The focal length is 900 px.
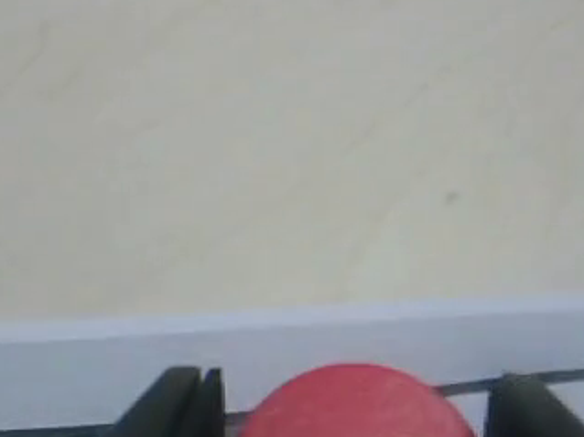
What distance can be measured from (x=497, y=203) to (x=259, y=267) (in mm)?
51

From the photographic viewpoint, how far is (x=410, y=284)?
0.174 meters

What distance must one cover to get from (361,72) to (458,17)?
1.13 inches

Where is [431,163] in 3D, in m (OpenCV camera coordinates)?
(0.029, -0.012, 0.187)

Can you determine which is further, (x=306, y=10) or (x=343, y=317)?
(x=306, y=10)

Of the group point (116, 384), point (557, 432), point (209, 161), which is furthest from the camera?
point (209, 161)

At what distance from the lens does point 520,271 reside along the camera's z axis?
0.582 feet

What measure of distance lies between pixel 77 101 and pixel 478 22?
0.090 meters

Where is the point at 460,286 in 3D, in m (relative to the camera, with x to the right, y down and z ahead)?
(0.033, 0.013, 0.175)

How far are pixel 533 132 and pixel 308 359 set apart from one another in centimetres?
7.2

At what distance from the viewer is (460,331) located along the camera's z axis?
0.170 meters

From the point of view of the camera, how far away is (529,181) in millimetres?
187

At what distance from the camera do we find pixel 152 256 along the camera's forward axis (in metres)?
0.173

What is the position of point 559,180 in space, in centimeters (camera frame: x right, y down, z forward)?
(5.7, -0.8, 18.8)

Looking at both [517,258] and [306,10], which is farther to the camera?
[306,10]

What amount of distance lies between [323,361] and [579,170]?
0.071 m

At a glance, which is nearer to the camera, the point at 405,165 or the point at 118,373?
the point at 118,373

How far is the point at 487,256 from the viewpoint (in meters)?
0.178

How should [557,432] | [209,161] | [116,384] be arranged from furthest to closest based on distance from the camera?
[209,161] > [116,384] > [557,432]

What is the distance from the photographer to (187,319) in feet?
0.549

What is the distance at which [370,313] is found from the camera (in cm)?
17.0

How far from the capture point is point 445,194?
0.184 m

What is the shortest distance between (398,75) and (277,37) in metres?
0.028
